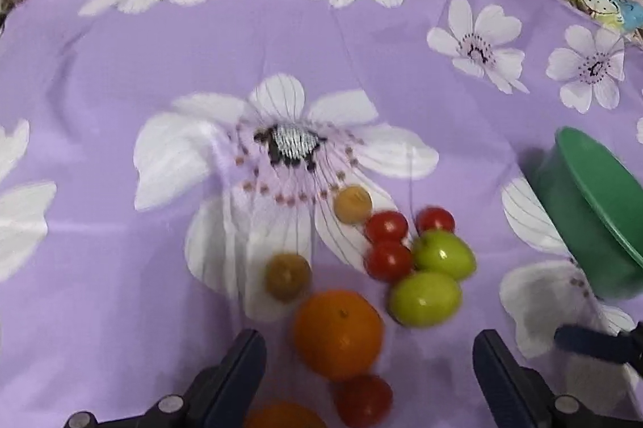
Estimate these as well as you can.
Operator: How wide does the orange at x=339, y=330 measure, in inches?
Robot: Approximately 1.7 inches.
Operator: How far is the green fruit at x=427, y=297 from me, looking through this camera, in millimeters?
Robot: Approximately 199 millimeters.
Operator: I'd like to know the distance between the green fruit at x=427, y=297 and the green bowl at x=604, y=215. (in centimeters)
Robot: Approximately 17.0 centimeters.
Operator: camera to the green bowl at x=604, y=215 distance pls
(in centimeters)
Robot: Approximately 23.8 centimeters.
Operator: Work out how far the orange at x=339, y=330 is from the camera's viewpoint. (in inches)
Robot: Approximately 6.2 inches.
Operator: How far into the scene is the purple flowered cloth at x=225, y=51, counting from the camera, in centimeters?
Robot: Approximately 31.0 centimeters.
